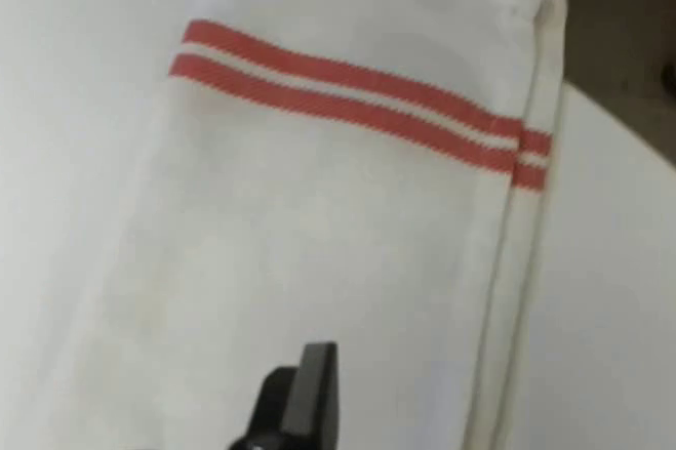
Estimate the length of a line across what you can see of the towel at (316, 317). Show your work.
Physical size ~ 14.2 cm
Edges: (103, 268), (509, 363)
Size in the image = sqrt((509 - 103)**2 + (363 - 268)**2) = 417 px
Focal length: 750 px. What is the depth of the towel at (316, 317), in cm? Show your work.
Depth = focal length * physical size / size in the image = 750 * 14.2 / 417 = 25.5 cm
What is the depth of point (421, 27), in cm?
28.8
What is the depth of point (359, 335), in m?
0.256
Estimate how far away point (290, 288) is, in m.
0.258
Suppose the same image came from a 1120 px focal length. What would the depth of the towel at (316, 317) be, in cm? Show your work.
Depth = focal length * physical size / size in the image = 1120 * 14.2 / 417 = 38.1 cm
